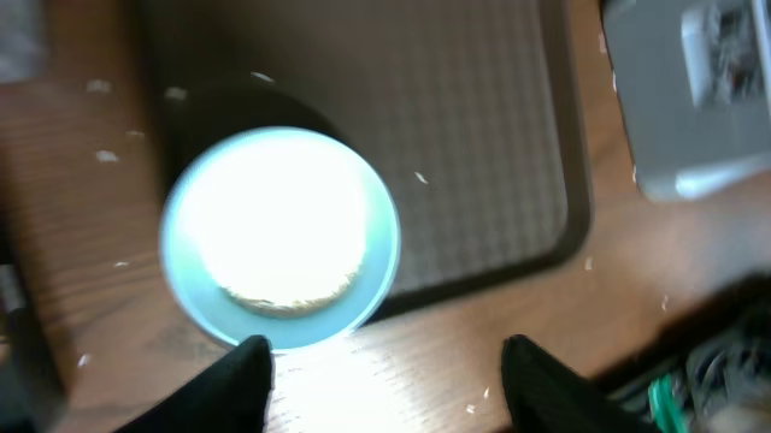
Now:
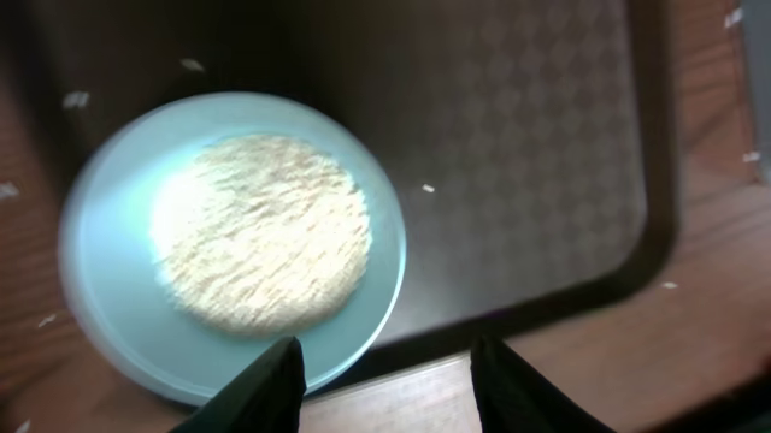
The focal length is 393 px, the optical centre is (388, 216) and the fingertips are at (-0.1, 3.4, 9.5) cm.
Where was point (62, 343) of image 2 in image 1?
[129, 284]
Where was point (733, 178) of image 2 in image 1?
[624, 193]
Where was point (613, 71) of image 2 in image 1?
[541, 109]
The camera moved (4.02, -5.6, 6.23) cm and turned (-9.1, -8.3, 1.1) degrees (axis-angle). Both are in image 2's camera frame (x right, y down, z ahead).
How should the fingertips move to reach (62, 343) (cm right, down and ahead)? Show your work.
Same point in image 1: (129, 284)
Lens distortion: small
Corrected for the turn = (129, 284) rotated by (9.1, 8.3, -1.1) degrees = (208, 222)
Parallax in x = 208 - 62 = 146 px
Pixels from centre = 208 - 388 = -180 px
Depth = (focal length × move right - pixels from centre × move ahead) / parallax = (393 × 4.02 - (-180) × 6.23) / 146 = (1579.86 - (-1121.4)) / 146 = 2701.26 / 146 = 18.5 cm
Right of the camera ≈ -15.6 cm
Down from the camera ≈ 6.1 cm
From the fingertips = (right, down, depth) - fingertips = (-15.6, 6.1, 18.5) - (-0.1, 3.4, 9.5) = (-15.5, 2.7, 9.0) cm
Would the fingertips close on that exact spot? no
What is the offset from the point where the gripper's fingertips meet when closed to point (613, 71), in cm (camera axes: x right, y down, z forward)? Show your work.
Same point in image 1: (541, 109)
Lens distortion: small
Corrected for the turn = (541, 109) rotated by (9.1, 8.3, -1.1) degrees = (620, 23)
Parallax in y = 23 - 71 = -48 px
Pixels from centre = 23 - 216 = -193 px
Depth = (focal length × move down - pixels from centre × move ahead) / parallax = (393 × (-5.6) - (-193) × 6.23) / (-48) = (-2200.8 - (-1202.39)) / (-48) = -998.41 / (-48) = 20.8 cm
Right of the camera ≈ 12.1 cm
Down from the camera ≈ -7.8 cm
From the fingertips = (right, down, depth) - fingertips = (12.1, -7.8, 20.8) - (-0.1, 3.4, 9.5) = (12.2, -11.2, 11.3) cm
Would the fingertips close on that exact spot? no
